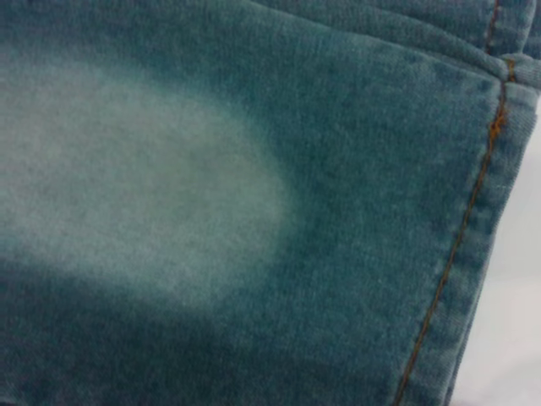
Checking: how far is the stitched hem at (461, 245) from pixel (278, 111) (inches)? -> 3.6
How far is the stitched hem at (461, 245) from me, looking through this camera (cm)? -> 20.0
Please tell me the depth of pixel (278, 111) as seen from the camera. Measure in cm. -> 21.5
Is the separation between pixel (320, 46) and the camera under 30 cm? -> yes
